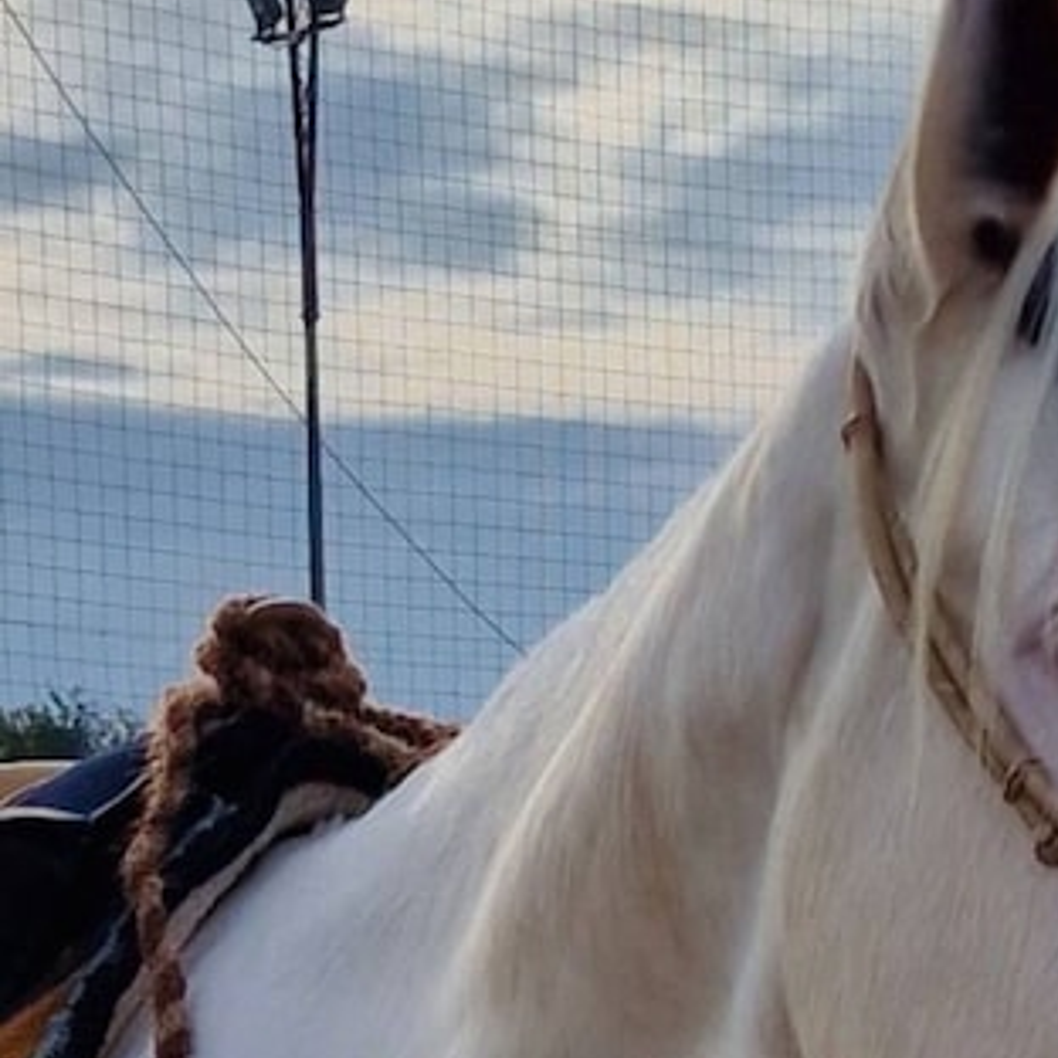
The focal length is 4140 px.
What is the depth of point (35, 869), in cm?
257.4
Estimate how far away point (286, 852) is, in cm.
258.3
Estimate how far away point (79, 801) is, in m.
2.65
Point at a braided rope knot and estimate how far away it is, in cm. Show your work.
Pixel: (279, 659)
Edges: (205, 635), (367, 690)
Apparent size = sqrt((367 - 205)^2 + (690 - 635)^2) = 171 px
Real size ≈ 11.0 cm
Depth = focal length * real size / apparent size = 4140 * 11.0 / 171 = 266.3 cm
